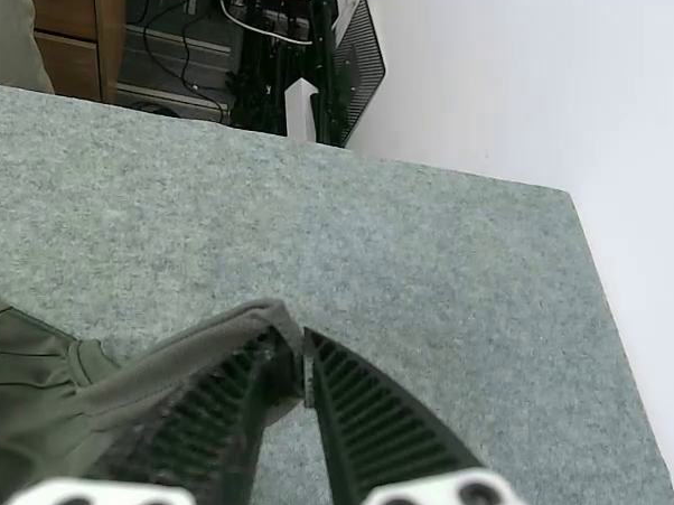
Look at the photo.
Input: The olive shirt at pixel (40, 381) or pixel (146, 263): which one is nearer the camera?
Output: Pretty sure it's the olive shirt at pixel (40, 381).
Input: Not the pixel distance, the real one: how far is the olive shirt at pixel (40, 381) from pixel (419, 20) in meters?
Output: Approximately 0.788 meters.
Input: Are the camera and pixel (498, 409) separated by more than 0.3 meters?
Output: yes
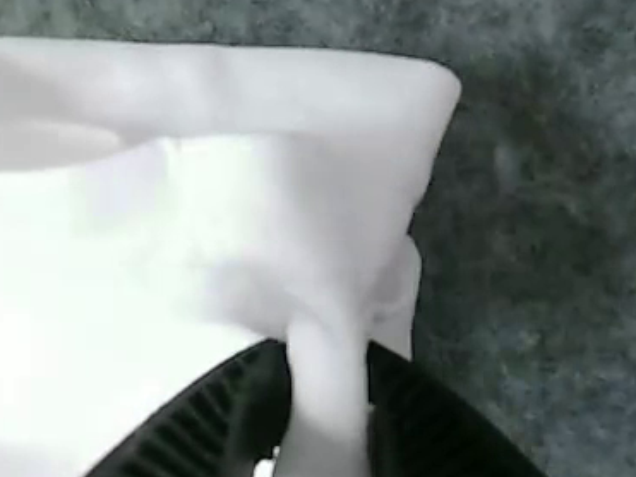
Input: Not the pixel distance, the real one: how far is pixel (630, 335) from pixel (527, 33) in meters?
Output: Approximately 0.050 meters.
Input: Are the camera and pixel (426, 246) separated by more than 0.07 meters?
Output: yes
